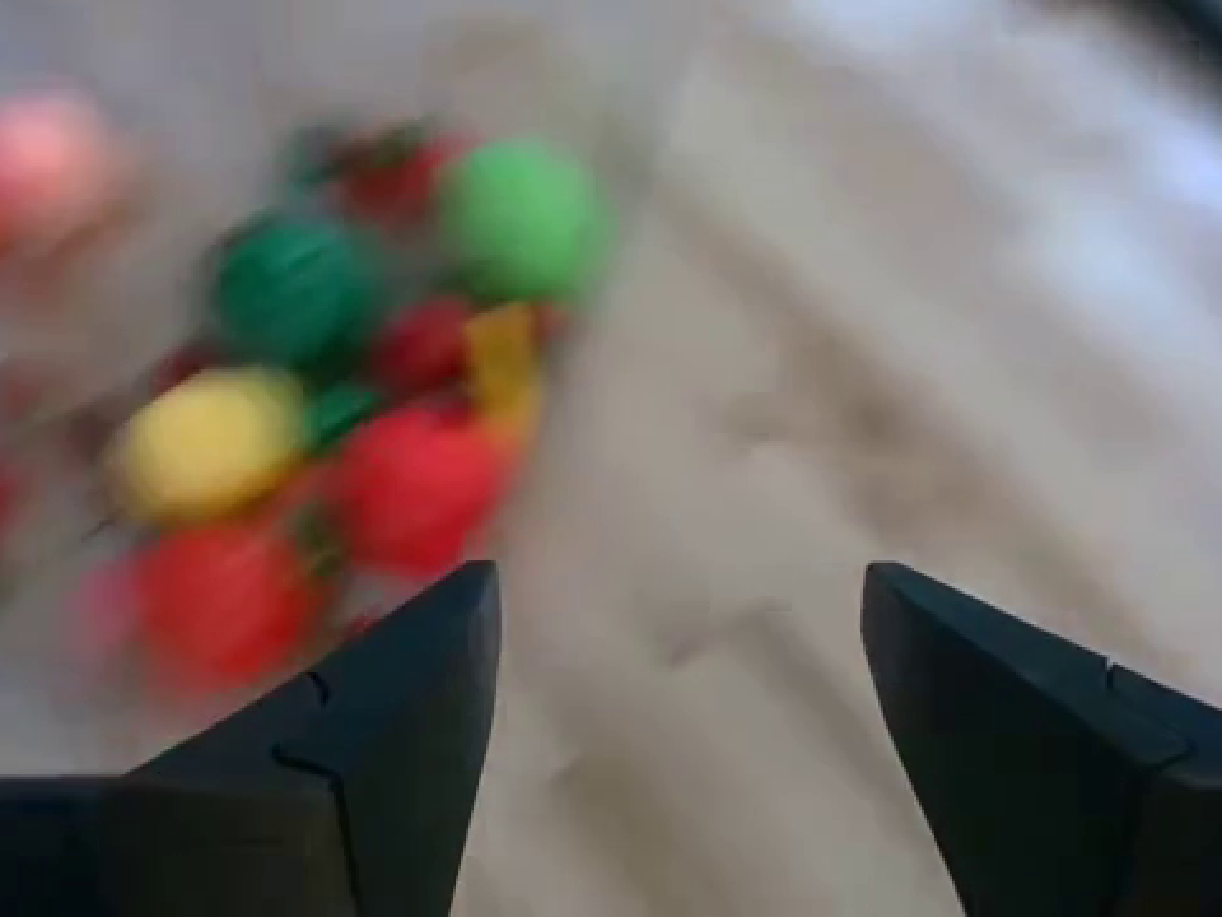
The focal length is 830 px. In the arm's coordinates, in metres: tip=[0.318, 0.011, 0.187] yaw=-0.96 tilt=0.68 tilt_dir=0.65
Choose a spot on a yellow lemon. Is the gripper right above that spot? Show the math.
Yellow lemon: pixel (207, 449)
Where the gripper would land: (673, 679)
Gap right in the picture ≈ -0.154 m
Gap up in the picture ≈ 0.068 m
Picture right, in the arm's axes = (cos(yaw), sin(yaw)) = (cos(-0.96), sin(-0.96)) = (0.574, -0.819)
Picture up, in the arm's axes = (-sin(yaw), cos(yaw)) = (0.819, 0.574)
Move = gap right × picture right + gap up × picture up = -0.154 × (0.574, -0.819) + 0.068 × (0.819, 0.574) = (-0.033, 0.165) m
New position = tip + move = (0.318, 0.011) + (-0.033, 0.165) = (0.285, 0.176) m
Distance to move = √((-0.033)² + 0.165²) = 0.168 m
Lined up (within 0.02 m)? 0.168 ≥ 0.02, so no
